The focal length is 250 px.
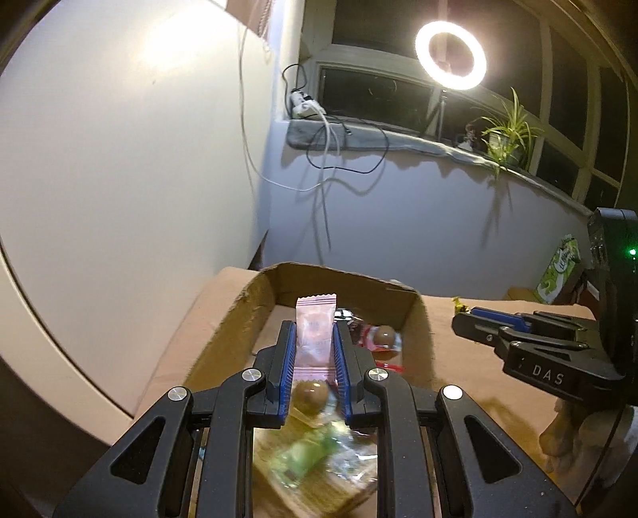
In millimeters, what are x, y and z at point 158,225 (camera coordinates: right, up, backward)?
(-161, 41, -215)

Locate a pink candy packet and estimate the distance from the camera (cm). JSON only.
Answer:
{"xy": [314, 339], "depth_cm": 11.8}

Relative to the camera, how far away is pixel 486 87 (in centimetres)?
90.1

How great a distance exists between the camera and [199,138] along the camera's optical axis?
25.6 centimetres

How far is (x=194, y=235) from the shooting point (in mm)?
297

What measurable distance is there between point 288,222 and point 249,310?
1.695 ft

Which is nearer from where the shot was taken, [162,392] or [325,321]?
[325,321]

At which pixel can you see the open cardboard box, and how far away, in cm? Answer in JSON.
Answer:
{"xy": [255, 302], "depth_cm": 24.1}

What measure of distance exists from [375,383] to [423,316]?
0.556 ft

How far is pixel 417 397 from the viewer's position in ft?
0.23

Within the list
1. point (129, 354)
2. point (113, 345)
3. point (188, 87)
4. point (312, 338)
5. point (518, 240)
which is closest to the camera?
point (312, 338)

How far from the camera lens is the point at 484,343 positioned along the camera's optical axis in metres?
0.14

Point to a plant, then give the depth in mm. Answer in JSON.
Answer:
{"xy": [507, 135], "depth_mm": 503}

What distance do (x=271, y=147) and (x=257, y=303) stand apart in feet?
1.62

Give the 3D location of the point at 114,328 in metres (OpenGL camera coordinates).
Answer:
(-0.170, -0.054, -0.152)

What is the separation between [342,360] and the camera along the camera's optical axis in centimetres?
9.1

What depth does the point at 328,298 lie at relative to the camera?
136 mm

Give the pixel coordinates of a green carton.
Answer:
(558, 271)

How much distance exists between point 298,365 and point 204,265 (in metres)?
0.28

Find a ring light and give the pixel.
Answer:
(450, 55)

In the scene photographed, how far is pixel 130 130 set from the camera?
137 mm

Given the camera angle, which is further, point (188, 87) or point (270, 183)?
point (270, 183)
